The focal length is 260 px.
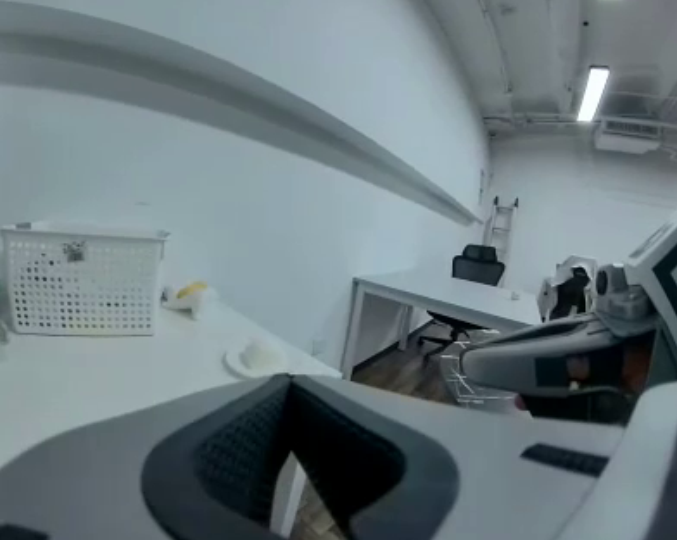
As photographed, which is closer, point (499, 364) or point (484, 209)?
point (499, 364)

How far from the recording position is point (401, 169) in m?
1.70

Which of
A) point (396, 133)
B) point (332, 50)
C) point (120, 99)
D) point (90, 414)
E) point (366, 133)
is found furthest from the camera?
point (396, 133)

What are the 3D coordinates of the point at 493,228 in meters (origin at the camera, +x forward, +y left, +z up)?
(4.312, -2.709, 0.675)

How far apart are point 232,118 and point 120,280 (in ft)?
2.23

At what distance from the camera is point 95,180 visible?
1.576 feet

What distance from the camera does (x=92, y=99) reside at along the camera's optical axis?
16.14 inches

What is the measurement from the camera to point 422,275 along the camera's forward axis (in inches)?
79.87

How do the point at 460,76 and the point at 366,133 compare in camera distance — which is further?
the point at 460,76

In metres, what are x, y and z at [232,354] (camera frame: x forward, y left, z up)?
(0.459, 0.197, -0.165)

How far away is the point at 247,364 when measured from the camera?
43.7 cm

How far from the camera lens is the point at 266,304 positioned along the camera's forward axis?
106.6 cm

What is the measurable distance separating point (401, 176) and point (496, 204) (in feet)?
11.04

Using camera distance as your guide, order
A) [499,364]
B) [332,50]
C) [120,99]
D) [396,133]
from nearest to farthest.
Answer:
[499,364], [120,99], [332,50], [396,133]

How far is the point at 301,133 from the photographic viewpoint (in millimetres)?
1038

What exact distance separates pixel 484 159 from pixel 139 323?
4758 millimetres

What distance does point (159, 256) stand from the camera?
0.42 metres

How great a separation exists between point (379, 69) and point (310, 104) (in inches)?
25.11

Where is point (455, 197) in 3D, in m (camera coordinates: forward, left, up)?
(2.556, -1.204, 0.717)

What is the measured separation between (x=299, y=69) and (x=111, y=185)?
0.74 metres

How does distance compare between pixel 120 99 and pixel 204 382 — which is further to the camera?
pixel 120 99

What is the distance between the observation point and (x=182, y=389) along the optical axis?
1.099 ft

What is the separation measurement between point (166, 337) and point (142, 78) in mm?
730
